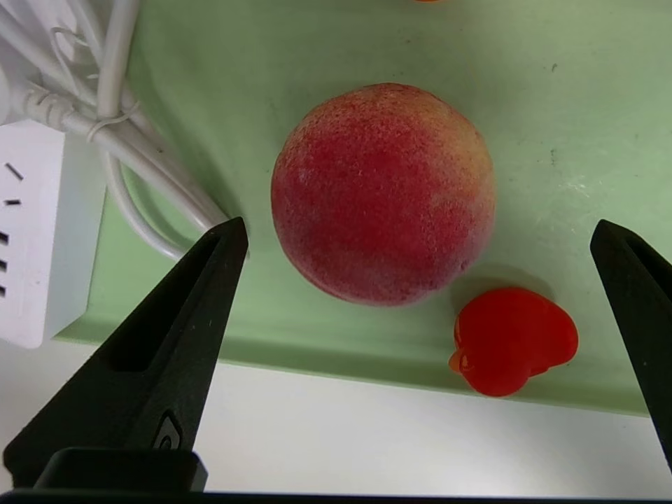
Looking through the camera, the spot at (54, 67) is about 0.166 m away.
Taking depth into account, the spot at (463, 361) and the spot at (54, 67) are 0.186 m apart.
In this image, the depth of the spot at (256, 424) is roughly 0.259 m.
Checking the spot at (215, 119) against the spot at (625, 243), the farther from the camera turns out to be the spot at (215, 119).
